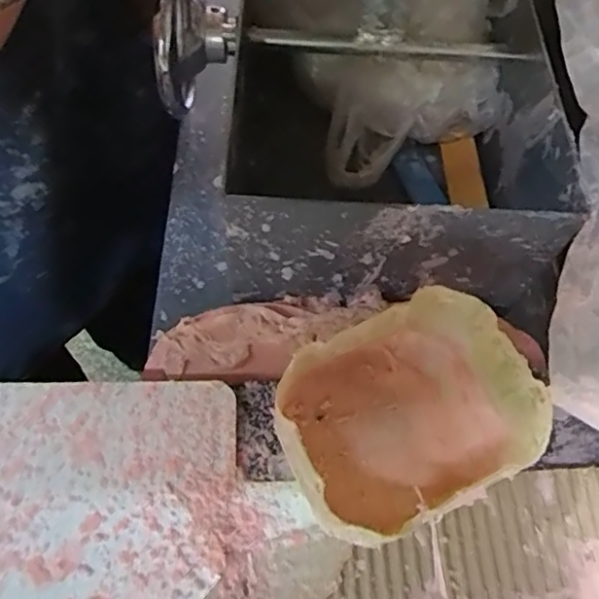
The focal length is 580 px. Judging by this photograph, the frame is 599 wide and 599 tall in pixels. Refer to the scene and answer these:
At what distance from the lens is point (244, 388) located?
27.0 cm

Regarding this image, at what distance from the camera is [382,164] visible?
0.367m

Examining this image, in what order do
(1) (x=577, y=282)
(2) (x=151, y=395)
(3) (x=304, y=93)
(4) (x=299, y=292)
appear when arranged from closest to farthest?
(1) (x=577, y=282), (2) (x=151, y=395), (4) (x=299, y=292), (3) (x=304, y=93)

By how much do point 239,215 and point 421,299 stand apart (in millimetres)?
87

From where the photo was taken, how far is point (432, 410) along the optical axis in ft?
0.824

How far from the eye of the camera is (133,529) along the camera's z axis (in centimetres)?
23.5

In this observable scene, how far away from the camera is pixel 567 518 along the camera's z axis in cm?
24.7

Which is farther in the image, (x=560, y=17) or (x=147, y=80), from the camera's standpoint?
(x=147, y=80)

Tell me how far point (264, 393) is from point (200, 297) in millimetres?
92

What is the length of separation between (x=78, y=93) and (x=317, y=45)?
0.269 metres

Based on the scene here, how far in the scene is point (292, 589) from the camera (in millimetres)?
231

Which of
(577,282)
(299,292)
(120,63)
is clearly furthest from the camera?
(120,63)

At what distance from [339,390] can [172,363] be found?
0.287ft

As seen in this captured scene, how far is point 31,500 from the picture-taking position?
23.8cm

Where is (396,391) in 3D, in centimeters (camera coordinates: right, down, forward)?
(4.3, 4.0, 25.3)

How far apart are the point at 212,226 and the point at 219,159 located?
0.055m

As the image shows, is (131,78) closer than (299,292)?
No

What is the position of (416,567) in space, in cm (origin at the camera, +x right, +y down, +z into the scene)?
(4.9, 11.1, 23.8)

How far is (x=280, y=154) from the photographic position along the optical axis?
404mm

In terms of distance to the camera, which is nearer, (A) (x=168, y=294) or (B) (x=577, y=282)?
(B) (x=577, y=282)

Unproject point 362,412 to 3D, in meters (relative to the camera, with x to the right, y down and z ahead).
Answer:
(0.027, 0.049, 0.248)

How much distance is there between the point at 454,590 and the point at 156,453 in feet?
0.449

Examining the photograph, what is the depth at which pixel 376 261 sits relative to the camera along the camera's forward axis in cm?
28.6
